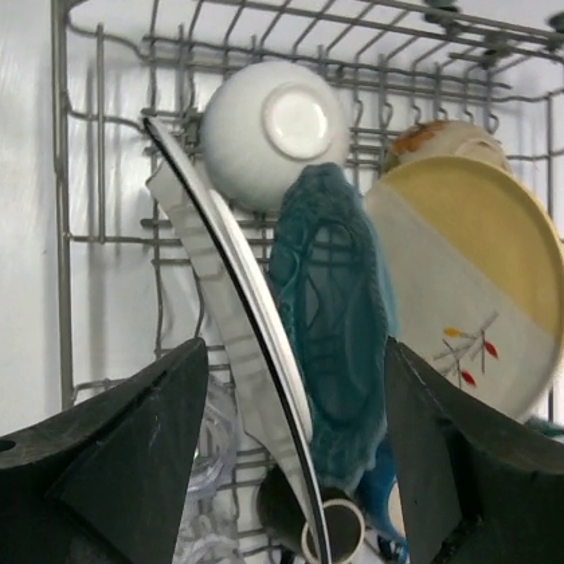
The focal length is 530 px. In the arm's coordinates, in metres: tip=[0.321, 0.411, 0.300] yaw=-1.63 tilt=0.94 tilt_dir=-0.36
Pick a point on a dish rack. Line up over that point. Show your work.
Dish rack: pixel (148, 44)
Spot straight below the gripper: (171, 311)
Error right in the picture ≈ -0.019 m
Error up in the picture ≈ 0.207 m
Picture right, in the arm's axes = (cos(yaw), sin(yaw)) = (cos(-1.63), sin(-1.63)) = (-0.059, -0.998)
Picture up, in the arm's axes = (-sin(yaw), cos(yaw)) = (0.998, -0.059)
Move = error right · picture right + error up · picture up = -0.019 · (-0.059, -0.998) + 0.207 · (0.998, -0.059) = (0.208, 0.007) m
Goal = tip + move = (0.321, 0.411) + (0.208, 0.007) = (0.529, 0.418) m
Length of the move = √(0.208² + 0.007²) = 0.208 m
Lined up to begin with (within 0.02 m)? 0.208 ≥ 0.02, so no
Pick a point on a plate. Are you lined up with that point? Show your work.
Plate: pixel (477, 257)
Spot straight below the gripper: (171, 311)
Error right in the picture ≈ 0.185 m
Error up in the picture ≈ 0.040 m
Picture right, in the arm's axes = (cos(yaw), sin(yaw)) = (cos(-1.63), sin(-1.63)) = (-0.059, -0.998)
Picture up, in the arm's axes = (-sin(yaw), cos(yaw)) = (0.998, -0.059)
Move = error right · picture right + error up · picture up = 0.185 · (-0.059, -0.998) + 0.040 · (0.998, -0.059) = (0.029, -0.187) m
Goal = tip + move = (0.321, 0.411) + (0.029, -0.187) = (0.350, 0.224) m
Length of the move = √(0.029² + (-0.187)²) = 0.189 m
Lined up (within 0.02 m)? 0.189 ≥ 0.02, so no
